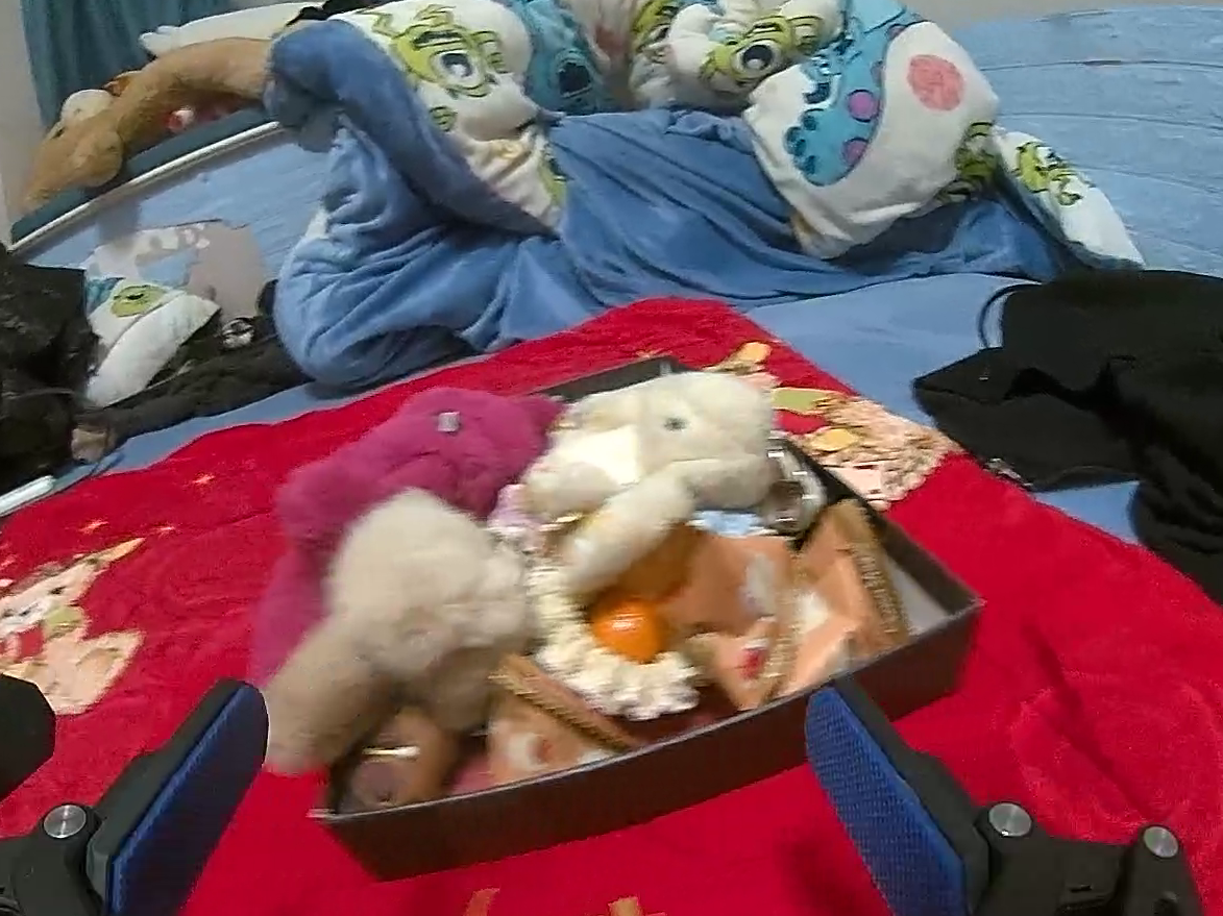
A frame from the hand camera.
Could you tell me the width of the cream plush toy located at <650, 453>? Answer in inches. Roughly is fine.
4 inches, roughly.
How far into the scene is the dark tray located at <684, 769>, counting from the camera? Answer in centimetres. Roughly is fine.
17 centimetres from the camera.
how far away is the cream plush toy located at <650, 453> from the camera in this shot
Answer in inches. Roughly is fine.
Somewhere near 9 inches.
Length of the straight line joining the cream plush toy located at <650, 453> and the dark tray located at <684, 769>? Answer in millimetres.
Somewhere around 111 millimetres.
